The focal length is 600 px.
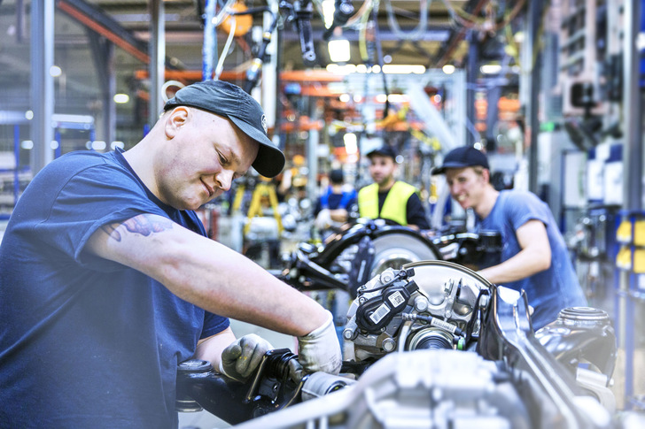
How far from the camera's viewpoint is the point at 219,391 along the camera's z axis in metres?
1.40

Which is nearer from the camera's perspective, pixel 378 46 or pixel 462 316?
pixel 462 316

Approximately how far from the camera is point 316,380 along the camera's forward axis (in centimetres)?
112

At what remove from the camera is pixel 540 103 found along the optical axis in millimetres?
7562

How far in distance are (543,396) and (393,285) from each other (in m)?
0.68

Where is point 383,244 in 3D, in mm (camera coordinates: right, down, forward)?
(326, 162, 3201)

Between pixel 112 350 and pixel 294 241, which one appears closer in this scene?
pixel 112 350

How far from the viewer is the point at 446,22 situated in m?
10.5

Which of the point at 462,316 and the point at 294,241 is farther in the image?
the point at 294,241

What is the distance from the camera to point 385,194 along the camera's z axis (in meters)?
4.90

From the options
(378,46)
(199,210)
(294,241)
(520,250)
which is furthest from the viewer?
(294,241)

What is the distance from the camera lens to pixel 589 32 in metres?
5.93

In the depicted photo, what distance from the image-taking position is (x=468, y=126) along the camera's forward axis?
7.29m

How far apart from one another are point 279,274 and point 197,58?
11471 mm

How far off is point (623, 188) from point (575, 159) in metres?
2.05

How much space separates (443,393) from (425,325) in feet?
2.34

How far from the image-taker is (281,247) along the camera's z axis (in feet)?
28.6

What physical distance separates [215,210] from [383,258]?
14.4ft

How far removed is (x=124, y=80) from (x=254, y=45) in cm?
997

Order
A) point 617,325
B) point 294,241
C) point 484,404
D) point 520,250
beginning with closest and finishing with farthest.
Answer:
point 484,404, point 520,250, point 617,325, point 294,241

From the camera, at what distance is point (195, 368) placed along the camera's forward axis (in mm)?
1431

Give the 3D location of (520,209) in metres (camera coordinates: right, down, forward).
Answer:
(0.91, -0.02, 2.73)

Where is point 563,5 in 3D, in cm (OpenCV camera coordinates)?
(276, -239, 681)
